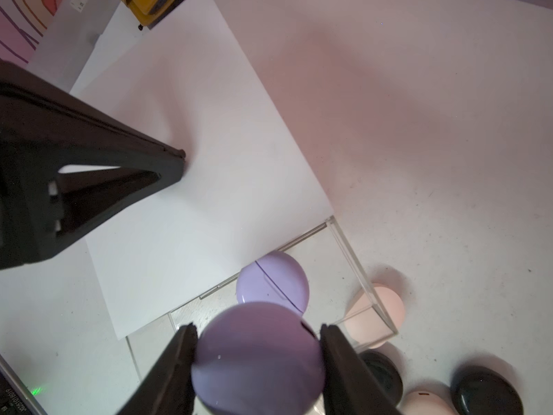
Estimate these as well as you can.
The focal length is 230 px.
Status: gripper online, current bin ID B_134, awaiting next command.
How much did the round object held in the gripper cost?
The photo can't show what it cost, so I can't tell.
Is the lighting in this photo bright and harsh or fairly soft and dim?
Fairly soft and dim
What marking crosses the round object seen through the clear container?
A thin dark straight line
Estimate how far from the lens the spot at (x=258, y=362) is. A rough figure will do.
The camera is 75 mm from the spot at (x=258, y=362).
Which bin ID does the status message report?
B_134
